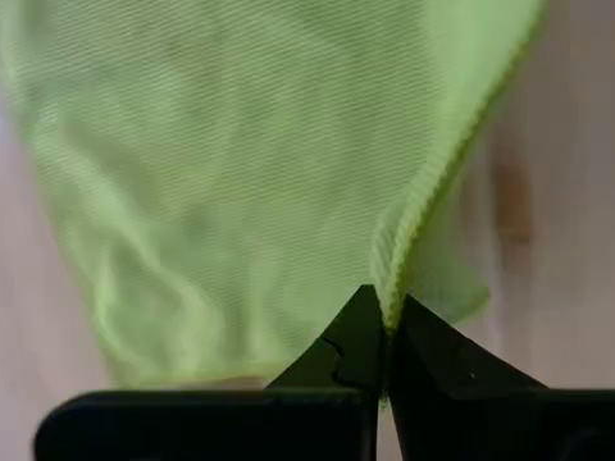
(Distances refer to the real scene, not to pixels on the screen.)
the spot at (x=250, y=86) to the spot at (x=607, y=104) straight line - 14.5 cm
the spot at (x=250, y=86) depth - 17.7 cm
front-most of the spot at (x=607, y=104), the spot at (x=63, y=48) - the spot at (x=607, y=104)
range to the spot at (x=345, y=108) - 17.2 cm
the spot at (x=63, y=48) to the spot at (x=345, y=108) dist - 12.6 cm
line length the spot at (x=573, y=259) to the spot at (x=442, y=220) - 5.9 cm
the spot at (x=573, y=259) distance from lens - 16.9 cm
